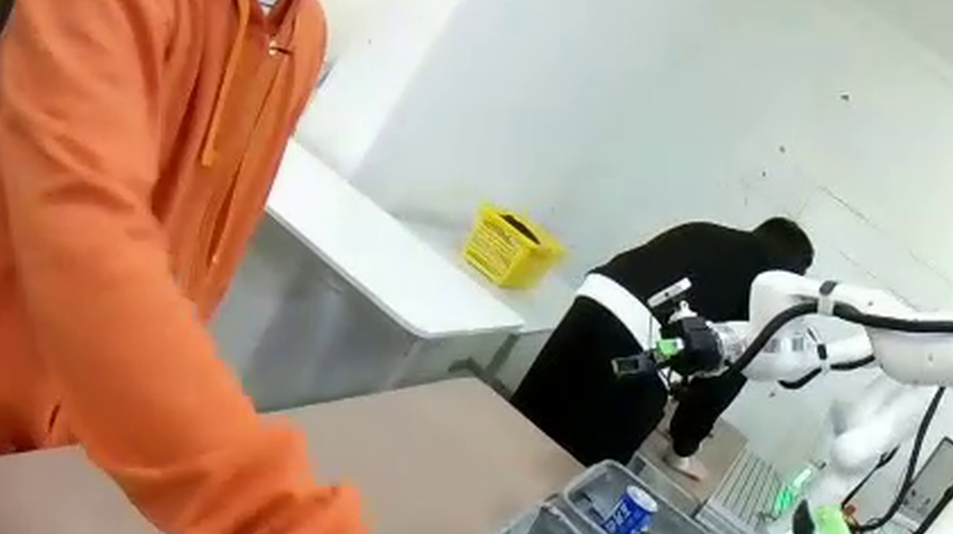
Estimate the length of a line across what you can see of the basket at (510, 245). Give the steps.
Actual size ≈ 27.6 cm
Opposite edges: (476, 225), (542, 274)
Size in pixels = √((542 − 476)² + (274 − 225)²) = 82 px
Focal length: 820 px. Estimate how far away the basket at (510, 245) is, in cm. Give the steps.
Distance = focal length × actual size ÷ size in pixels = 820 × 27.6 ÷ 82 = 276.0 cm
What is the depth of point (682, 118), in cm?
356.5
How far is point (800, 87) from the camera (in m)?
3.368
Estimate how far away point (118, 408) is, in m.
0.452
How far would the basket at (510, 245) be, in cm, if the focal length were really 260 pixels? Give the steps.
Distance = focal length × actual size ÷ size in pixels = 260 × 27.6 ÷ 82 = 87.5 cm
